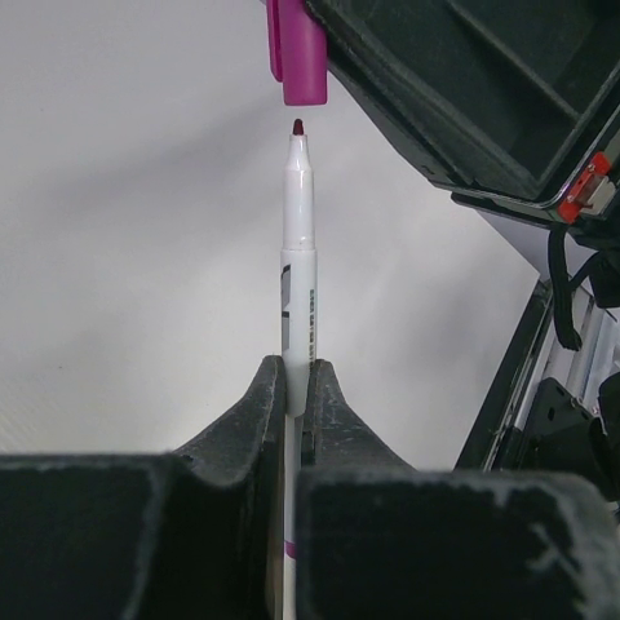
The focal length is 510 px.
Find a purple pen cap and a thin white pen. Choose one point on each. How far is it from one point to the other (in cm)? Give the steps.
Purple pen cap: pixel (297, 58), depth ≈ 11.7 cm
Thin white pen: pixel (297, 258), depth ≈ 13.4 cm
Offset in the image plane ≈ 4.5 cm
Depth offset = 13.4 - 11.7 = 1.7 cm
Straight-line distance = √(offset in the image plane² + depth offset²) = √(4.5² + 1.7²) = 4.8 cm
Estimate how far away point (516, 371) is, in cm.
48.8
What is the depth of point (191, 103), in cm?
44.3
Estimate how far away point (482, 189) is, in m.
0.15
